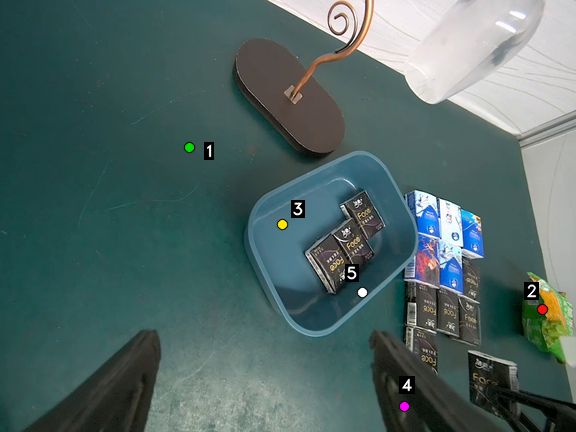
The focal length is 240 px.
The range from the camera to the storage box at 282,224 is 35.1 cm.
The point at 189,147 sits 31.8 cm from the camera.
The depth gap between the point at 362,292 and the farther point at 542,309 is 14.3 cm.
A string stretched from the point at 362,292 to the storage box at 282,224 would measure 13.6 cm.
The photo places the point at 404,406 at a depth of 8.8 cm.
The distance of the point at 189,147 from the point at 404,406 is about 32.5 cm.
